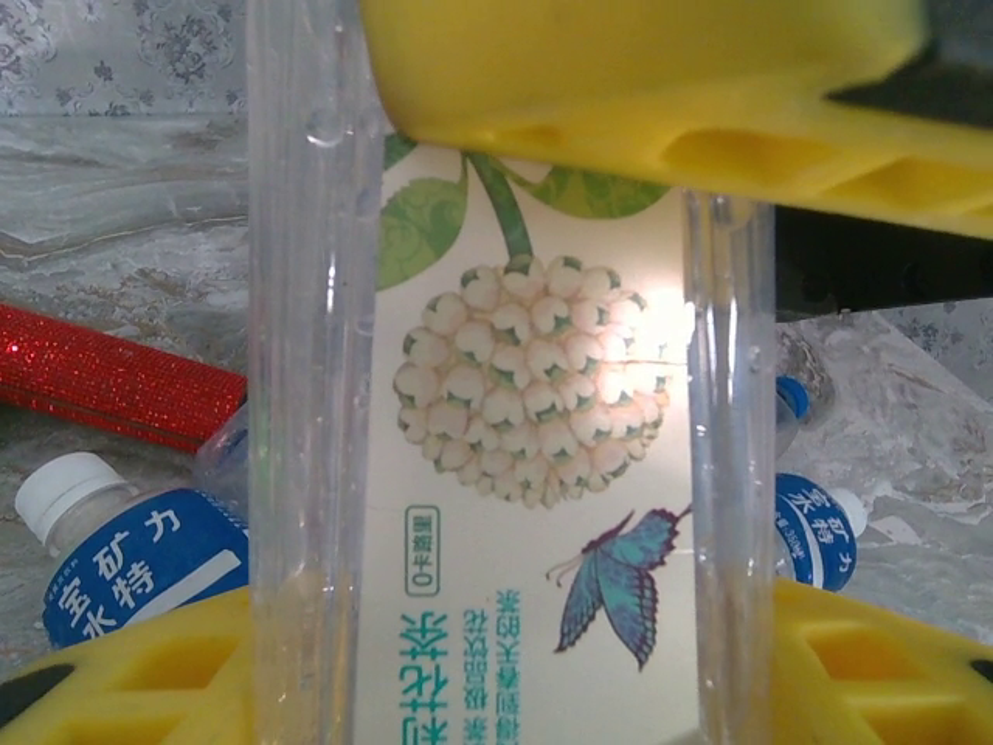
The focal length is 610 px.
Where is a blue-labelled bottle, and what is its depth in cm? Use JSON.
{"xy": [140, 557], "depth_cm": 17.9}
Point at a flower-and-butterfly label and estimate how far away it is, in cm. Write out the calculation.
Position in the image: (529, 612)
Opposite edges: (372, 439), (688, 446)
Apparent size = sqrt((688 - 372)^2 + (446 - 439)^2) = 316 px
Physical size: about 3.0 cm
Distance = focal length * physical size / apparent size = 610 * 3.0 / 316 = 5.8 cm
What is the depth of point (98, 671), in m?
0.06
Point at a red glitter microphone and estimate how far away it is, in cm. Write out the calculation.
Position in the image: (67, 371)
Opposite edges: (100, 427), (125, 341)
Apparent size = sqrt((125 - 100)^2 + (427 - 341)^2) = 90 px
Physical size: about 3.7 cm
Distance = focal length * physical size / apparent size = 610 * 3.7 / 90 = 25.1 cm
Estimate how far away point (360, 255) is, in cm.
5.7
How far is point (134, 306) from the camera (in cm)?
32.0
